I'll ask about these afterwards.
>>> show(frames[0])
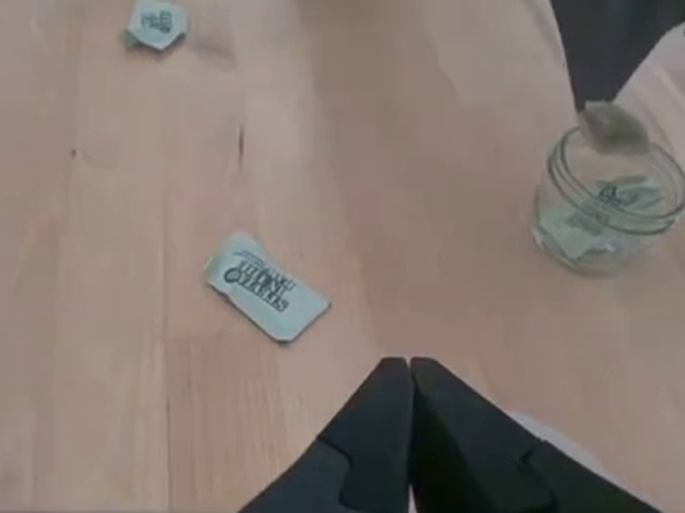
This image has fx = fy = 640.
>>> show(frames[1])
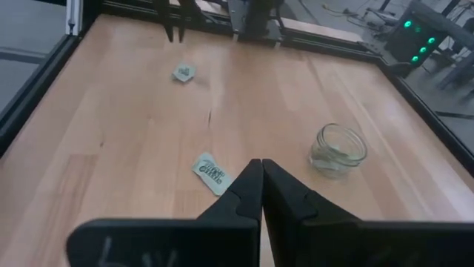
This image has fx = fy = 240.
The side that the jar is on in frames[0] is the right.
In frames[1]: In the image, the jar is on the right.
